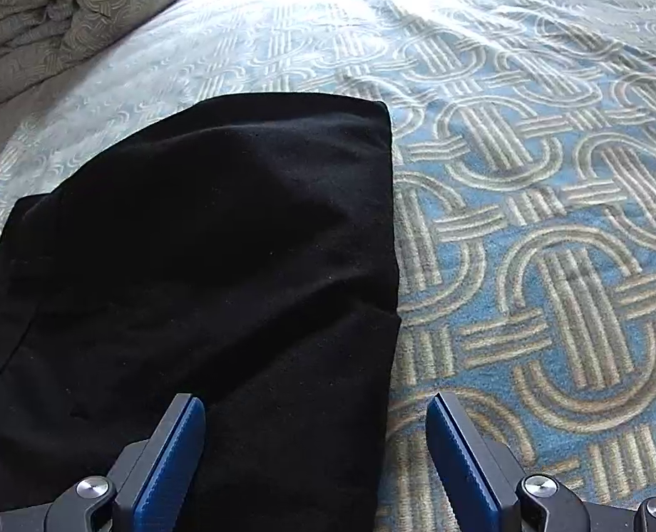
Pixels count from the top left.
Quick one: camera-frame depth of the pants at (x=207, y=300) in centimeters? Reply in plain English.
Its depth is about 17.9cm.
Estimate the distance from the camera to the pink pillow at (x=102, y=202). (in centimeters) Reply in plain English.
I can't find the pink pillow in this picture.
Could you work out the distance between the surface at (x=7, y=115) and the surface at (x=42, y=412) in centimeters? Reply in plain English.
77.0cm
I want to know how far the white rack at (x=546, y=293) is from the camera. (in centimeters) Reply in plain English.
I can't find the white rack in this picture.
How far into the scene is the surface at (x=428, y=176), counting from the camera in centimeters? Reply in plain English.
23.3cm from the camera.
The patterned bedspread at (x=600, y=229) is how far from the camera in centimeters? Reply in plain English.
Somewhere near 17.7cm.
